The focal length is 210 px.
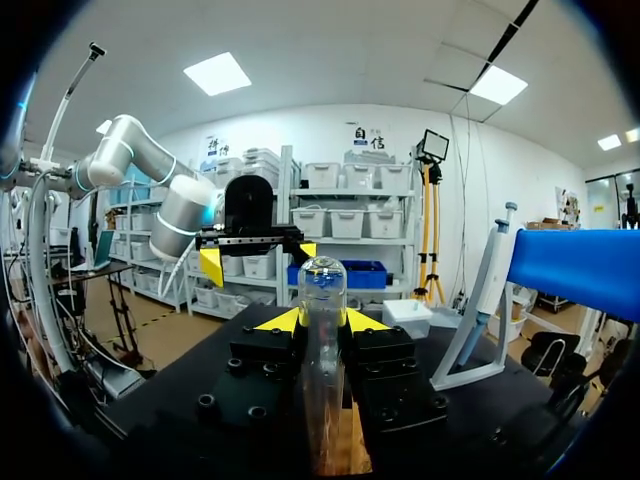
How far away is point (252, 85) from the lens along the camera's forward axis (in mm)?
1871

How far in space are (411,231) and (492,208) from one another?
1.359m

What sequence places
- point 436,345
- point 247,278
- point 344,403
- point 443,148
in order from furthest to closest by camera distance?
point 247,278 → point 443,148 → point 436,345 → point 344,403

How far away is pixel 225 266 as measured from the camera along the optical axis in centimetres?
192.6

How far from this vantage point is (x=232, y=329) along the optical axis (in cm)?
47.6

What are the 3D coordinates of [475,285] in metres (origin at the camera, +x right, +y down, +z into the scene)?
(0.226, 0.078, 0.249)

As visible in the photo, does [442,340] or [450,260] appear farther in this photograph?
[450,260]

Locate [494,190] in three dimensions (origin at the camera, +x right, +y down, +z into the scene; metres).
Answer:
(2.289, -0.576, 2.111)

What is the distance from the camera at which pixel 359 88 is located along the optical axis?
1.970 m

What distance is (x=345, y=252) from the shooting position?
7.633ft

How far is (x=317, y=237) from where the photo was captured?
1769 millimetres

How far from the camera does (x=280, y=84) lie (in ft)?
6.248

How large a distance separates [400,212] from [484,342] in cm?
139.1

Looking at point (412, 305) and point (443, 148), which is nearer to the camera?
point (412, 305)

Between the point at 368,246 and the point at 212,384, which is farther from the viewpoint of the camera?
the point at 368,246

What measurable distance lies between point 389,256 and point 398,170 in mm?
978

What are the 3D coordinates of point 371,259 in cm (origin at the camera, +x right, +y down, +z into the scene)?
(52.3, 28.9, 229.3)

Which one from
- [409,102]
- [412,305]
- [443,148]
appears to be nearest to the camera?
[412,305]

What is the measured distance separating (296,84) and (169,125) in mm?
2222

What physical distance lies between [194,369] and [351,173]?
177.9 centimetres

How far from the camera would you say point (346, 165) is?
1799 millimetres

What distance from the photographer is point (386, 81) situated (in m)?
1.775

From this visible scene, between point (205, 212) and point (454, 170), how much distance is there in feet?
8.762
